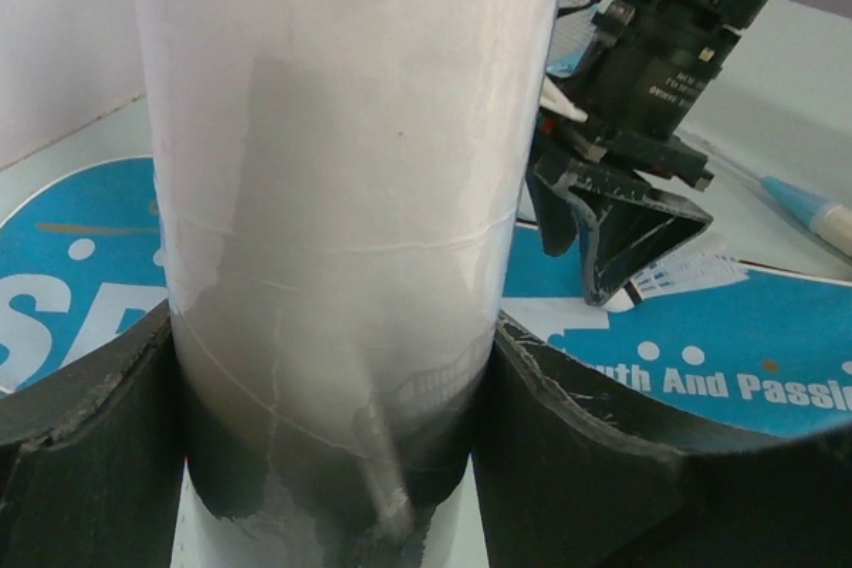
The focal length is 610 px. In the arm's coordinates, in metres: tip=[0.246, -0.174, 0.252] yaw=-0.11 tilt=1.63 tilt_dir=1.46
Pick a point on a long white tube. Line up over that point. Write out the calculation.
Long white tube: at (347, 3)
Going straight down, the gripper lands at: (399, 566)
Offset right in the picture ~ 0.015 m (as if seen from straight overhead; perspective puts the point's pixel left of the landing spot)
Offset up in the picture ~ -0.023 m (as if seen from straight overhead; perspective puts the point's pixel above the landing spot)
Picture right, in the arm's axes = (cos(yaw), sin(yaw)) = (cos(-0.11), sin(-0.11)) = (0.994, -0.110)
Picture up, in the arm's axes = (-sin(yaw), cos(yaw)) = (0.110, 0.994)
Move = offset right * picture right + offset up * picture up = 0.015 * (0.994, -0.110) + (-0.023) * (0.110, 0.994) = (0.012, -0.025) m
New position = tip + move = (0.246, -0.174) + (0.012, -0.025) = (0.258, -0.199) m
Length of the move = sqrt(0.012**2 + (-0.025)**2) = 0.028 m
Lined up before the move (within 0.02 m)? 0.028 >= 0.02, so no
